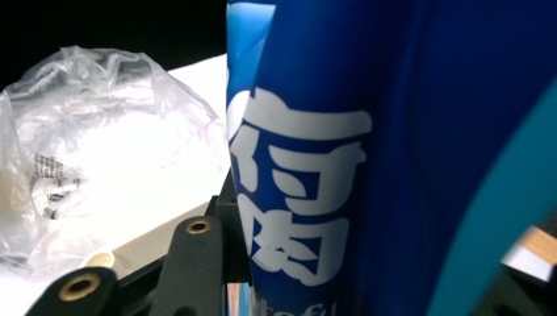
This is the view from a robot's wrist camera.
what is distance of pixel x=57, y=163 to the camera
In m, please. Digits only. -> 0.337
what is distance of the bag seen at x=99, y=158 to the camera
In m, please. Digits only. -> 0.351
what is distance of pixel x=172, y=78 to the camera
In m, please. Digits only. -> 0.350
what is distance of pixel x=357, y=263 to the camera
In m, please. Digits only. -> 0.069
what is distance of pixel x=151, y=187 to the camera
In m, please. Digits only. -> 0.263
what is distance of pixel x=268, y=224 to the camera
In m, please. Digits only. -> 0.061
